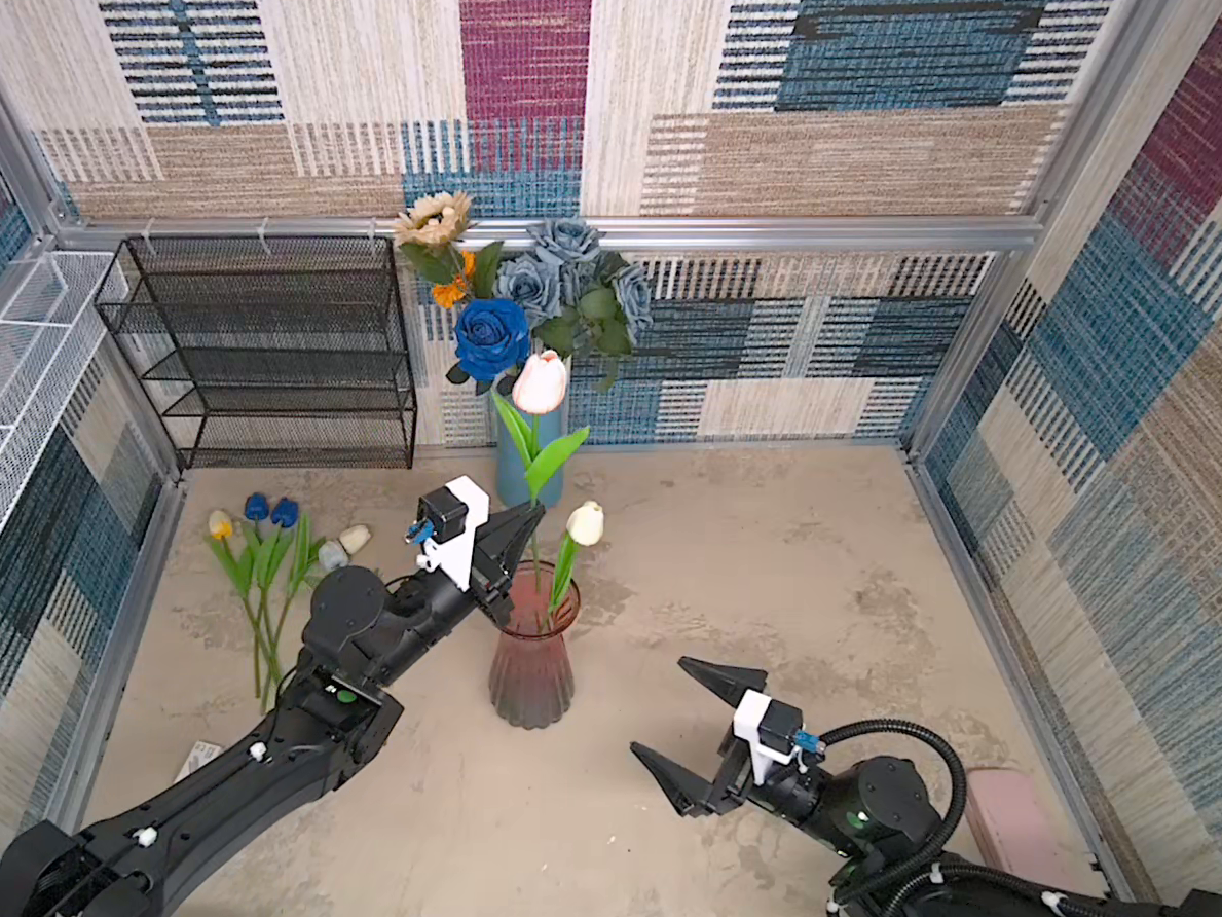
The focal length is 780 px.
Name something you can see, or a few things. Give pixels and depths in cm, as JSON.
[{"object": "dark blue rose", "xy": [493, 335], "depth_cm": 71.7}, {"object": "cream sunflower", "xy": [428, 230], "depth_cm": 86.8}, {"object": "dark red glass vase", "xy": [530, 684], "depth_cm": 99.9}, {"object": "orange marigold flower", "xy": [451, 295], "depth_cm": 96.0}, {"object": "black wire shelf rack", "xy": [252, 352], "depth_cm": 112.8}, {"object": "pink rectangular pad", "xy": [1014, 826], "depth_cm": 84.1}]
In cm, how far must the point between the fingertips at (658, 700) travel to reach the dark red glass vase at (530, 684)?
29.7
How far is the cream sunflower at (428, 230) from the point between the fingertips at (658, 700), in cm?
56.1
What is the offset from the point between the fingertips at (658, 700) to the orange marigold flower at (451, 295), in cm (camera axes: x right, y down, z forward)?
-21.2, -44.6, 23.2
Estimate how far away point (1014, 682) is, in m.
1.039
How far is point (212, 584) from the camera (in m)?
1.076
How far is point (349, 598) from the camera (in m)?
0.574
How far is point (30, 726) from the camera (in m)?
0.898
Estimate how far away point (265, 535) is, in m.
1.125
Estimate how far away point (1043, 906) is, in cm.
52.8
